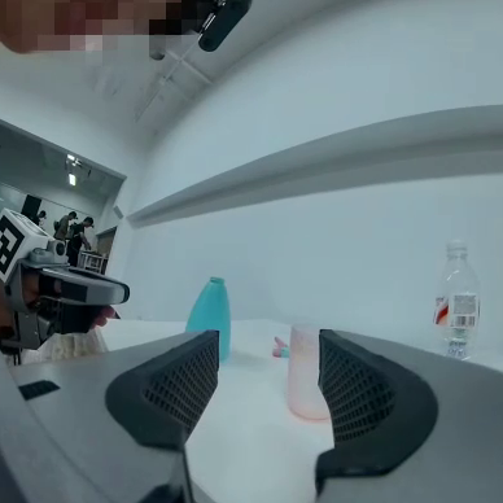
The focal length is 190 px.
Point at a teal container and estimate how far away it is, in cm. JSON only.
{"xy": [211, 311], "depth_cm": 30.7}
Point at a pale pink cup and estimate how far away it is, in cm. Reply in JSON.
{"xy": [307, 403], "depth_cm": 16.7}
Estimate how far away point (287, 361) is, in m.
0.337
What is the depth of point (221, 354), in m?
0.293
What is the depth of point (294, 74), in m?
1.026
